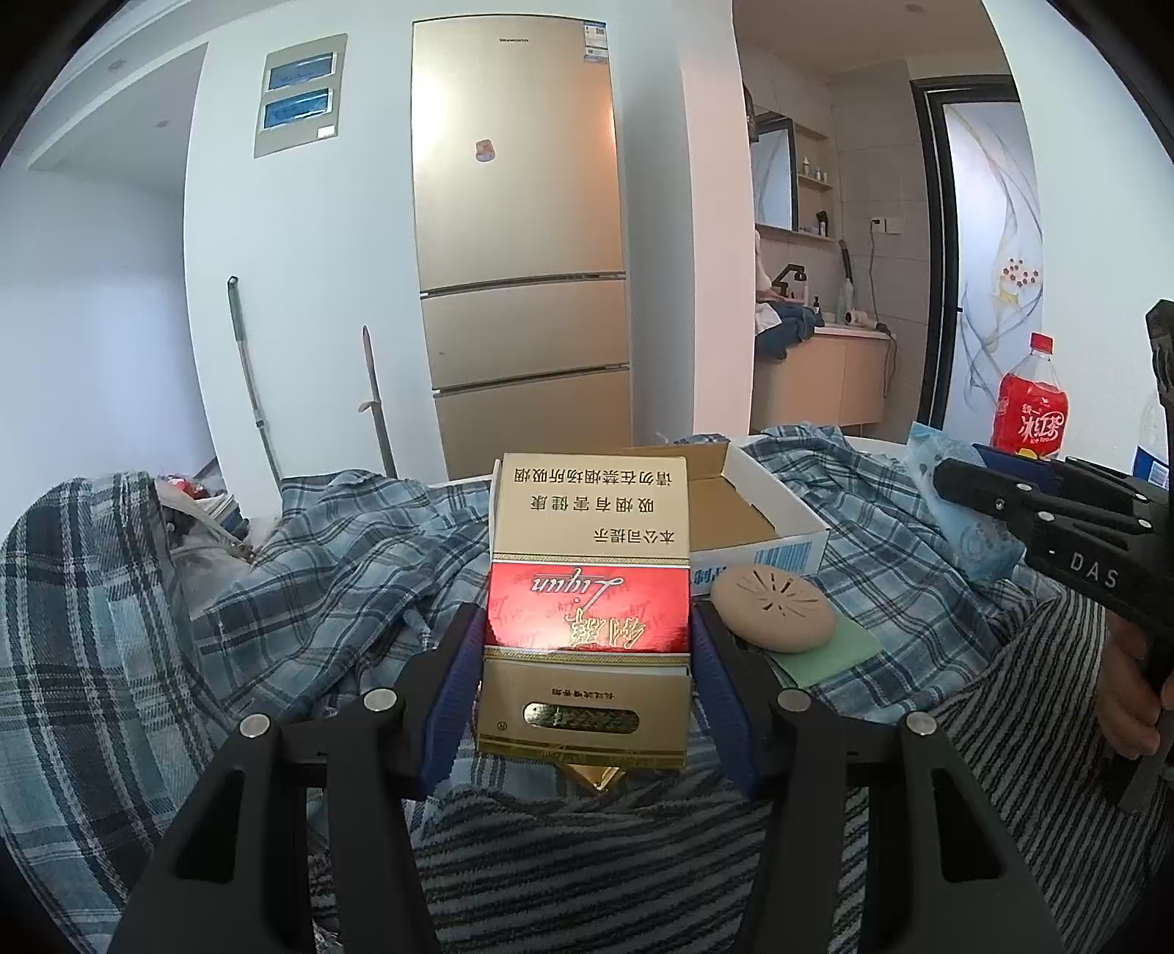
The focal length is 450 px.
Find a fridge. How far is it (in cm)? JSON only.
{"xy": [515, 177], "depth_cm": 87.8}
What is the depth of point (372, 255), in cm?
124.5
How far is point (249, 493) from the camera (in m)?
1.40
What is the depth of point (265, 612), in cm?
22.4
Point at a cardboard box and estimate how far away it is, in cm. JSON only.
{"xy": [585, 677], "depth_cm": 10.7}
